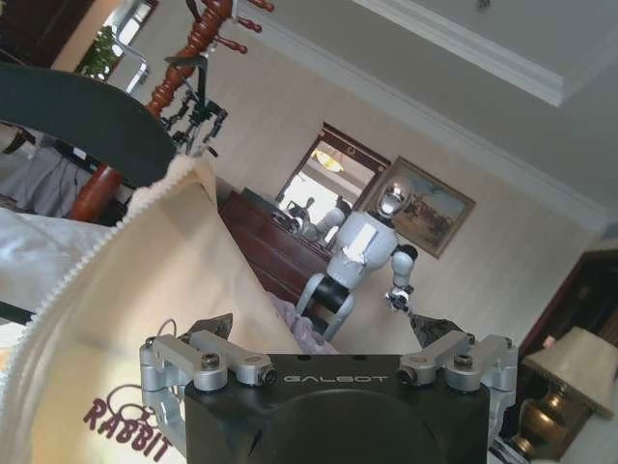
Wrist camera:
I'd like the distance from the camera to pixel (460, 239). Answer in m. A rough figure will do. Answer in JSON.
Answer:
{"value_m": 3.4}
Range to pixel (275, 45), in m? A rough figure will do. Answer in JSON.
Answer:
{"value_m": 3.8}
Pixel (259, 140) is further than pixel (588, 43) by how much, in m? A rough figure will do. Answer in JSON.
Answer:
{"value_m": 1.7}
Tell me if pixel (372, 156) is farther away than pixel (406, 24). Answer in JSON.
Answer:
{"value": true}
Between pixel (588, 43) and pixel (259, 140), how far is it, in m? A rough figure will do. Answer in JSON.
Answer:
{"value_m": 2.6}
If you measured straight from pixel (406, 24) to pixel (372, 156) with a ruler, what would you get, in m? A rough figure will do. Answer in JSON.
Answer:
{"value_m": 1.1}
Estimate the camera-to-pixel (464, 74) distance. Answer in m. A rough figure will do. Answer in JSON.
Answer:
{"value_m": 2.7}
